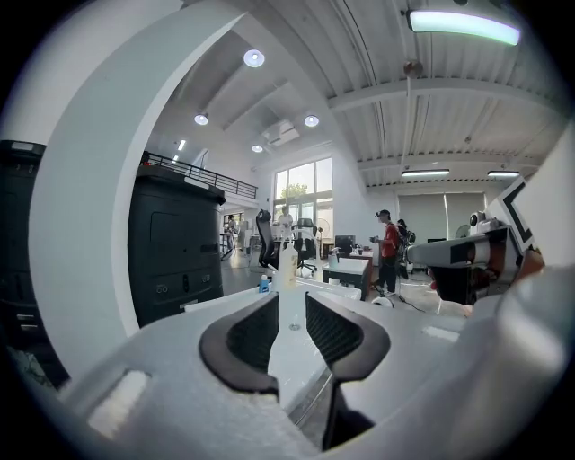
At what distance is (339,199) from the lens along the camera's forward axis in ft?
15.415

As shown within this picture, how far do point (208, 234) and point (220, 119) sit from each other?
20.829 feet

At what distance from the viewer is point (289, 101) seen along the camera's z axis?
3.369 m

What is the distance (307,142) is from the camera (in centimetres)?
496.9

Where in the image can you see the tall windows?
(300,189)

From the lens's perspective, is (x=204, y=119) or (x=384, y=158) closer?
(x=384, y=158)

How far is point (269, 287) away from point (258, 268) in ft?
8.351

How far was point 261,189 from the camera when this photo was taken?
22.550 ft

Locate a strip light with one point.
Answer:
(462, 24)

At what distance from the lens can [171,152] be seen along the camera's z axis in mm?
3936

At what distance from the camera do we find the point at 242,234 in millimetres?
5213

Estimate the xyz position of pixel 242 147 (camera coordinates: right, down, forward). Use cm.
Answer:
(-233.0, -395.3, 601.7)

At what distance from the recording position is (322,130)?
446.9 centimetres

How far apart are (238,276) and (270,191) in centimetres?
491.0

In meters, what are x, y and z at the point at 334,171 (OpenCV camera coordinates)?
(1.747, -2.126, 4.813)

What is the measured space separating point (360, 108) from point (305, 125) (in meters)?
3.661

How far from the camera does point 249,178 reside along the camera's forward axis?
6.850 m

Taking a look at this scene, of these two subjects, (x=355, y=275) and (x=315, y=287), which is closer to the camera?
(x=315, y=287)

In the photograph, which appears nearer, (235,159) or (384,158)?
(384,158)
